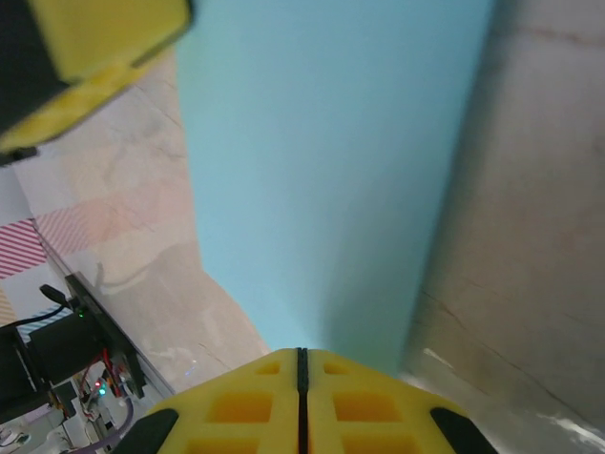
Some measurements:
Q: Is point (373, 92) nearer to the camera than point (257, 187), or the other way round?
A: Point (373, 92).
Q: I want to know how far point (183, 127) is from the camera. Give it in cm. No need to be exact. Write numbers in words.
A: Thirteen centimetres.
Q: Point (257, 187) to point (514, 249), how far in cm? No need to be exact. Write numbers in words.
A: Seven centimetres.
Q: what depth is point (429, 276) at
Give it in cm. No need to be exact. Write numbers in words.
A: Eight centimetres.
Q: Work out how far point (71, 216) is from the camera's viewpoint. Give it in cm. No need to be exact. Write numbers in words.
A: Thirty-four centimetres.
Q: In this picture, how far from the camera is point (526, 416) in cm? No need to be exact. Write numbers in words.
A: Seven centimetres.
